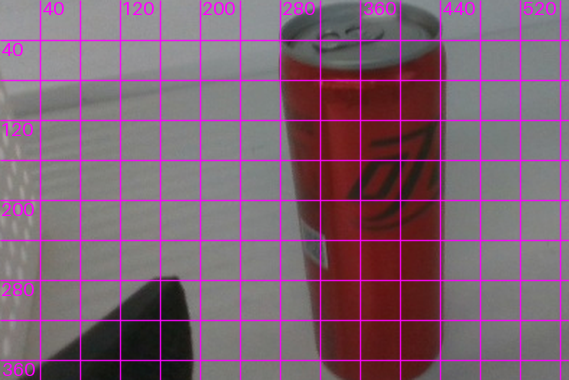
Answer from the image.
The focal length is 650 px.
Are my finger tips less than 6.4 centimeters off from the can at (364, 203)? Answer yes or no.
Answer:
No
